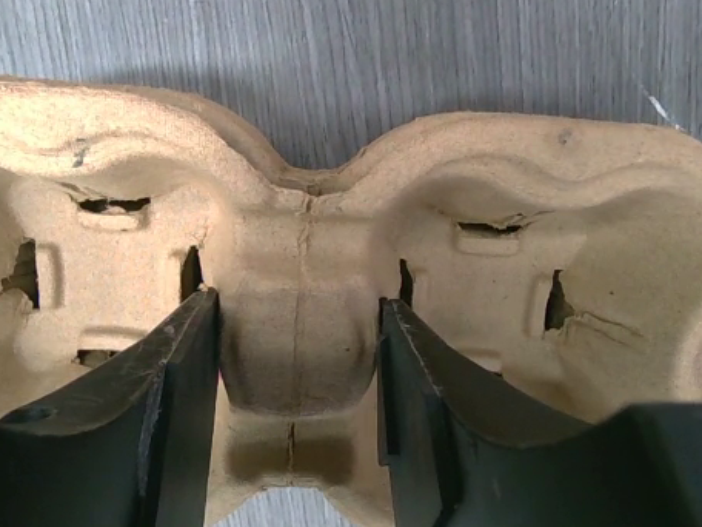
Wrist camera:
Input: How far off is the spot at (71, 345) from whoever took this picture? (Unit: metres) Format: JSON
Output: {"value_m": 0.173}
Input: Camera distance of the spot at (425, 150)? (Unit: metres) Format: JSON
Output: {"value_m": 0.125}
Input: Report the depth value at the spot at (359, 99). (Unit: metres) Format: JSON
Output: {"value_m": 0.196}
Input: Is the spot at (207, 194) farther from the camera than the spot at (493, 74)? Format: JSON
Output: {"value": false}
